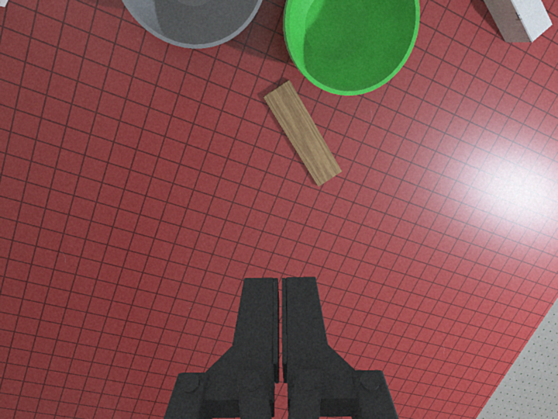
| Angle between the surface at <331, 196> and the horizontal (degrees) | 0 |
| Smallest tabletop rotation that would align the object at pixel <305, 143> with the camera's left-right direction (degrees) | 58 |
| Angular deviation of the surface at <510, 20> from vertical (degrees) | 0 |
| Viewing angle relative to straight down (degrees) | 24 |
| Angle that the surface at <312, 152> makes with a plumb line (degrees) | 90 |
